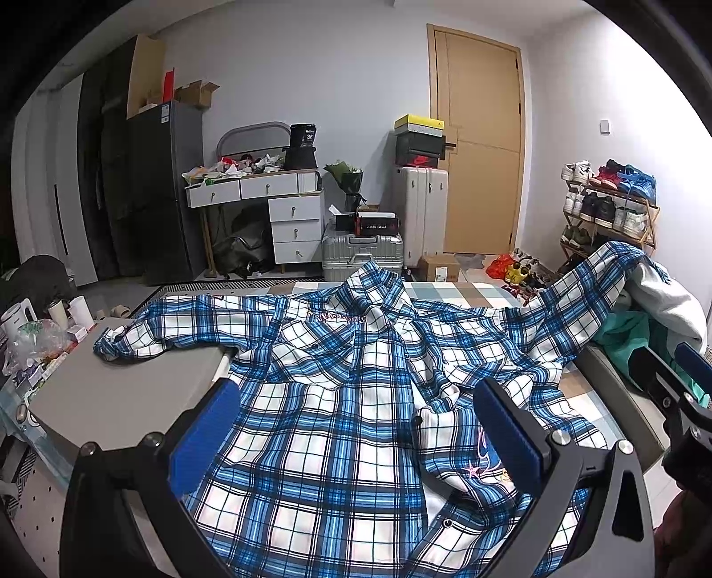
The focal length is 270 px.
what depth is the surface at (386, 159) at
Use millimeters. Approximately 1832 millimeters
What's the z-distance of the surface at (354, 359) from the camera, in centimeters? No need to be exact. Approximately 42 centimeters
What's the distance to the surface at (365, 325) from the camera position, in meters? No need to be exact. Approximately 0.50 meters
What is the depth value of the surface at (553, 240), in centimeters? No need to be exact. Approximately 166 centimeters
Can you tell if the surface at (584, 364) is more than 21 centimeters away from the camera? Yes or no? Yes
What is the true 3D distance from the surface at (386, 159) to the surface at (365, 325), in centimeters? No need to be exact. Approximately 175 centimeters
